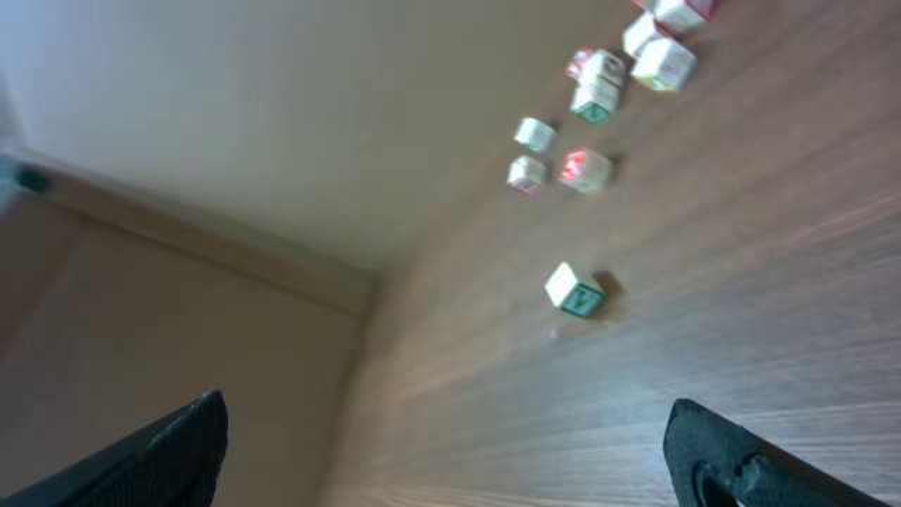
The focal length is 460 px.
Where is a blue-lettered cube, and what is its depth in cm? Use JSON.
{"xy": [573, 289], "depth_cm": 36.1}
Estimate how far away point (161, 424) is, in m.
0.08
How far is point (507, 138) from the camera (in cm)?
68.8
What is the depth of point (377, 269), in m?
1.14
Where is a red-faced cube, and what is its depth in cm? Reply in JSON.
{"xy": [586, 171], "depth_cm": 41.6}
